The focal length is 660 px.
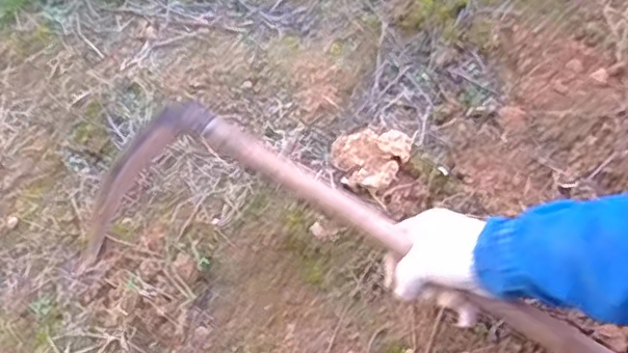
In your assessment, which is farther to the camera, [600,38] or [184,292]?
[600,38]

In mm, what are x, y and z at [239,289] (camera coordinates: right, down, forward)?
(-82, 124, 720)

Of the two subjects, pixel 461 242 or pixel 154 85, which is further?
pixel 154 85

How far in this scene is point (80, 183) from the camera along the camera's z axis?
30.37 inches

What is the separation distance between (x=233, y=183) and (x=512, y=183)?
1.088 ft

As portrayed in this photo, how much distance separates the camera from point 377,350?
0.68 m

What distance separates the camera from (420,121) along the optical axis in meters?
0.82

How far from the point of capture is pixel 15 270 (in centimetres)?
72.8

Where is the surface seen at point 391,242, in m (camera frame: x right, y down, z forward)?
(0.075, 0.064, 0.637)

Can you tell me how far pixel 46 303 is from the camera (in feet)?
2.34

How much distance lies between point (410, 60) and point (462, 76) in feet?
0.23

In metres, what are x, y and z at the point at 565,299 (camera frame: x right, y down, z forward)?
(0.204, 0.100, 0.532)

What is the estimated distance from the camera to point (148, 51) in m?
0.84

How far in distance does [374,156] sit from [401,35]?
7.94 inches

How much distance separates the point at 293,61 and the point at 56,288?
15.08 inches

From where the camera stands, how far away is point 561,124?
2.703 ft

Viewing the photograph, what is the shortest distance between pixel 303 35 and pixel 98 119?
0.896 ft

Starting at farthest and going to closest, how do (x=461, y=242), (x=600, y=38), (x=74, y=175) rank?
(x=600, y=38) > (x=74, y=175) > (x=461, y=242)

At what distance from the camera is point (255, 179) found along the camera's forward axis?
2.436 feet

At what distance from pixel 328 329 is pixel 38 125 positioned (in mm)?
419

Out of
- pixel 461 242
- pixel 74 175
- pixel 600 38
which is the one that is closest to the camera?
pixel 461 242

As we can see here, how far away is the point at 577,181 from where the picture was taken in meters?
0.79

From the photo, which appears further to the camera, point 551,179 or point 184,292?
point 551,179
